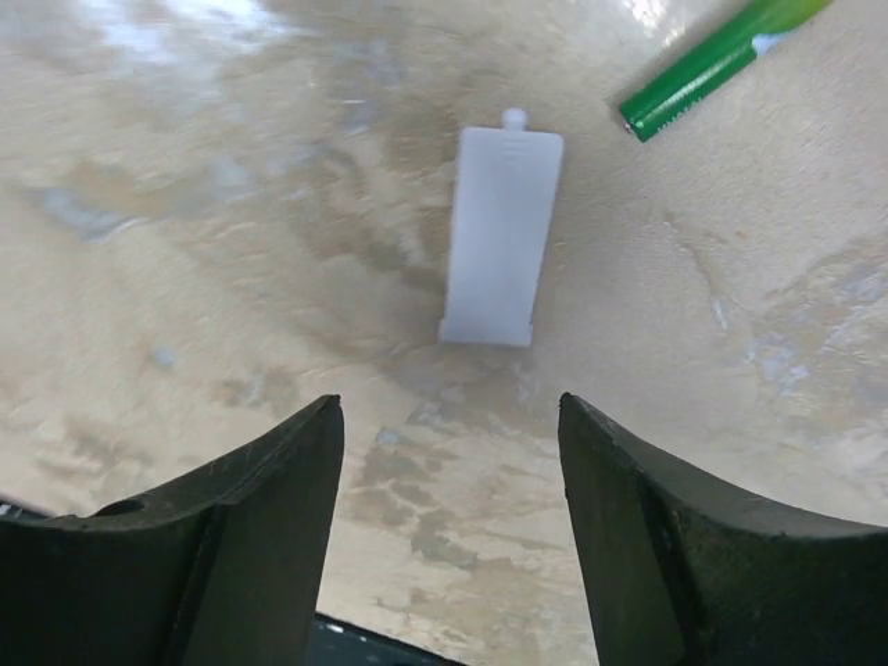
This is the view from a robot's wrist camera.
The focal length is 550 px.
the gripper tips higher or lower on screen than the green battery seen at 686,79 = lower
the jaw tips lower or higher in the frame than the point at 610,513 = higher
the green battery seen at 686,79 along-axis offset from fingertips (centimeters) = 3.2
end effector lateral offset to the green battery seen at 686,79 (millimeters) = 49 right
